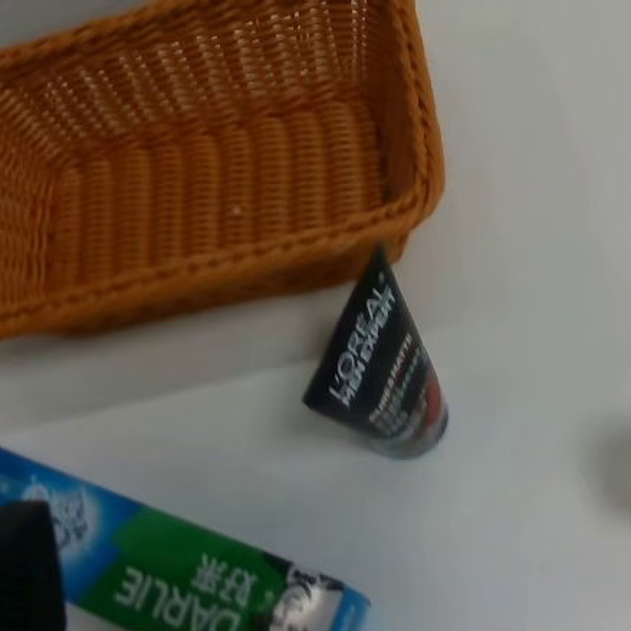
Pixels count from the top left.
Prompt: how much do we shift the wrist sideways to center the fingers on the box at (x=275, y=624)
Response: About 2.2 in left, I think.

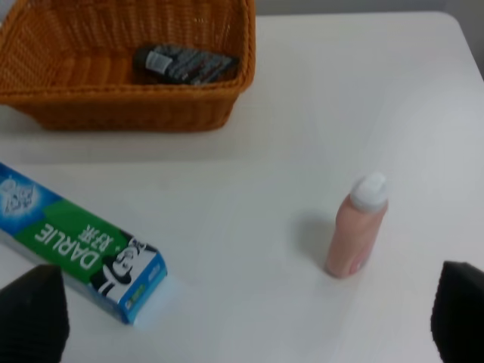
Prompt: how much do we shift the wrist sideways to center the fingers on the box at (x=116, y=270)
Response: About 4.4 in left, I think.

